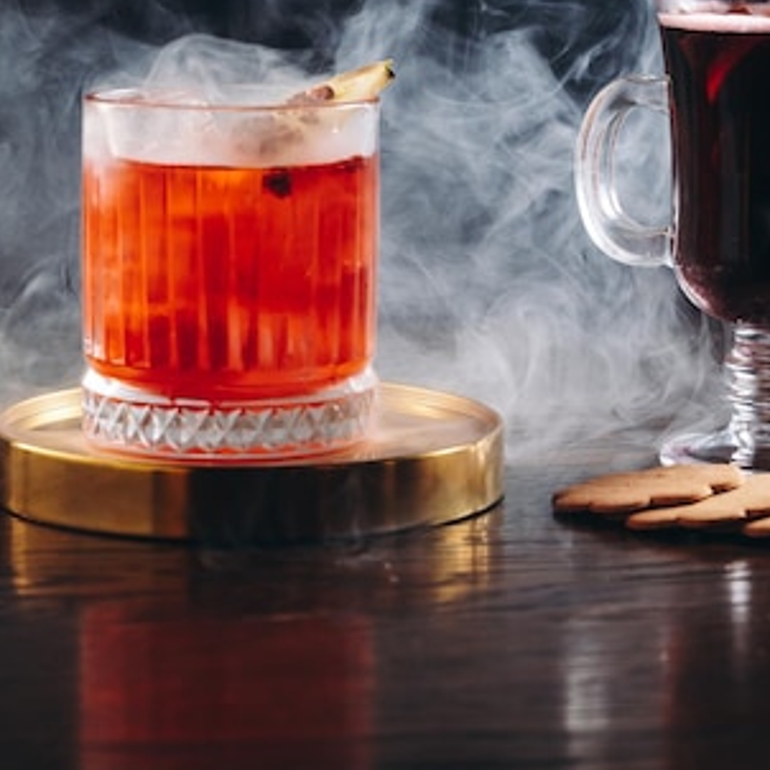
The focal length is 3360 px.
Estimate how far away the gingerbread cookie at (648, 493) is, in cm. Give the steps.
Edge pixels: (553, 505), (742, 473)
Physical size ≈ 5.2 cm
Size in pixels = √((742 - 553)² + (505 - 473)²) = 192 px
Distance from the camera = focal length · physical size / size in pixels = 3360 · 5.2 / 192 = 91.0 cm
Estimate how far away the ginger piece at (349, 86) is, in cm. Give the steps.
Edge pixels: (292, 104), (394, 70)
Physical size ≈ 3.1 cm
Size in pixels = √((394 - 292)² + (104 - 70)²) = 108 px
Distance from the camera = focal length · physical size / size in pixels = 3360 · 3.1 / 108 = 96.4 cm
